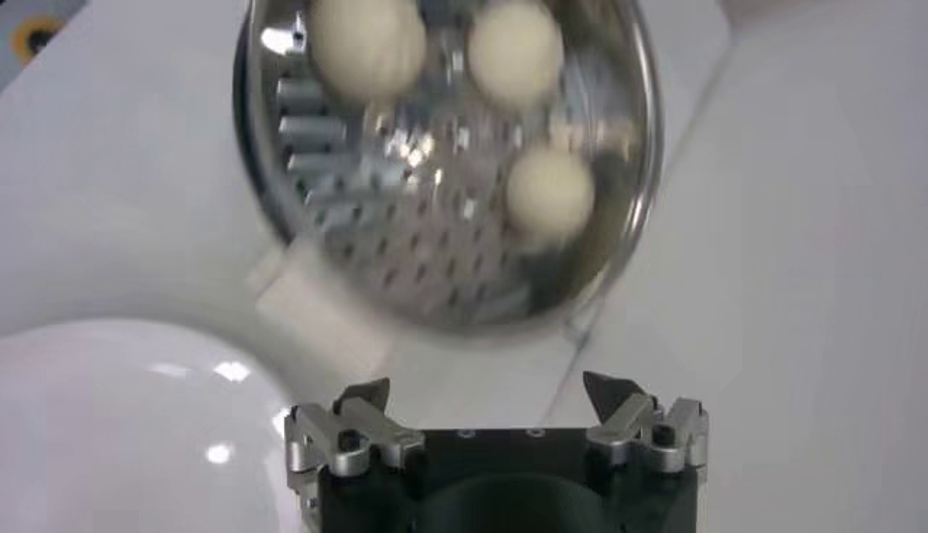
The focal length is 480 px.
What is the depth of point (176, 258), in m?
0.399
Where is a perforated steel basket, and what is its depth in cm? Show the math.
Location: (379, 177)
Edge pixels: (250, 166), (660, 166)
Size in pixels = 660 - 250 = 410 px
Physical size ≈ 29.4 cm
Distance from the camera = focal length * physical size / size in pixels = 480 * 29.4 / 410 = 34.4 cm
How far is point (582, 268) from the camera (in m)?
0.367
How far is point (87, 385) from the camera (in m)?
0.366
